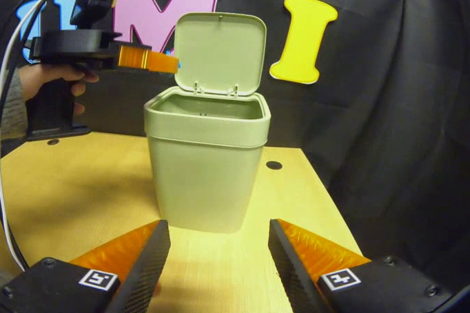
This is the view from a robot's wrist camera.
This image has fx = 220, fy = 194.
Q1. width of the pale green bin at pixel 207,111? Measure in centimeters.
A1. Close to 18.5 centimeters.

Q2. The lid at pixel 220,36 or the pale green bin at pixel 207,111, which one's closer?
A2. It's the lid.

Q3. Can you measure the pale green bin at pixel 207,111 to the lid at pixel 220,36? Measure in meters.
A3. roughly 0.194 meters

